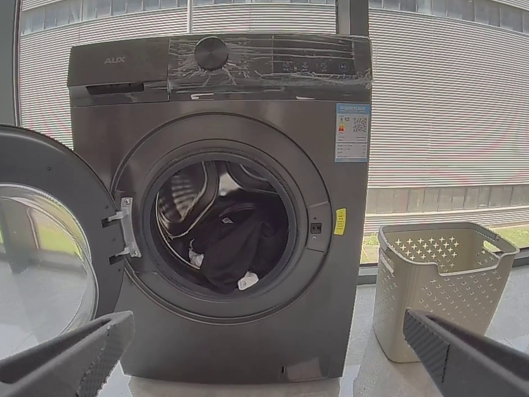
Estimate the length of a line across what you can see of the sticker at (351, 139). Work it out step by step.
True size ≈ 10.8 cm
Edge pixels: (350, 161), (354, 103)
Size in the image = √((354 − 350)² + (161 − 103)²) = 58 px
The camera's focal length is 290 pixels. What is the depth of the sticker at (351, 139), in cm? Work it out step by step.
Depth = focal length × true size / size in the image = 290 × 10.8 / 58 = 54.0 cm
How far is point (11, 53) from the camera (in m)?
0.993
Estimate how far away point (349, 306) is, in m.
0.603
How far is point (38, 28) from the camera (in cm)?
101.4
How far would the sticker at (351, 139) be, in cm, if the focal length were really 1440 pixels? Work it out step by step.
Depth = focal length × true size / size in the image = 1440 × 10.8 / 58 = 268.1 cm
